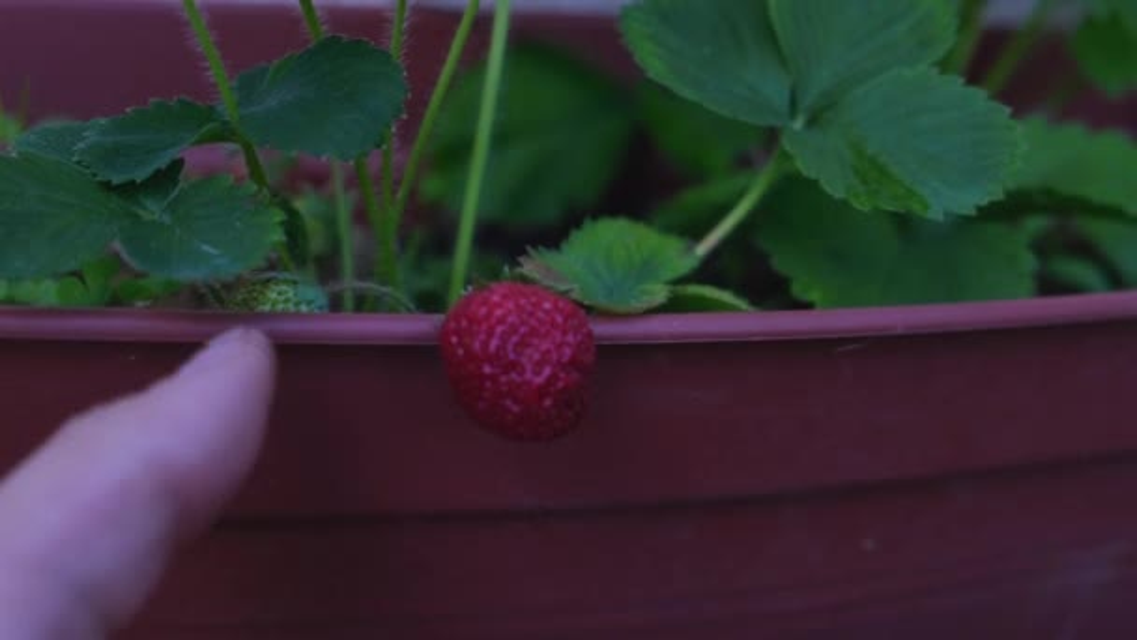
Q: Estimate how far from the lens the green leaf near <889, 253> is. I need it in cm.
A: 37.8
Q: Please report the distance between the lens and the ripe red strawberry near <518, 360>. I need it in cm.
A: 28.5
Q: The surface at <995, 450> — depth? I need it in cm.
A: 32.9
Q: Tell which is farther away: the green unripe strawberry near <277, 296> or the green stem near <345, 232>.
A: green stem
